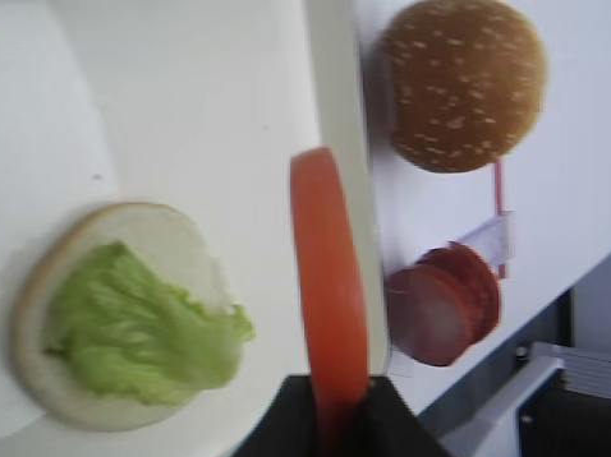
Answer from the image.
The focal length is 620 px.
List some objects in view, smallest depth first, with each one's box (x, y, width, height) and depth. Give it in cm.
1. green lettuce leaf: [45, 243, 209, 162]; 22.9 cm
2. brown burger bun: [382, 0, 165, 172]; 29.9 cm

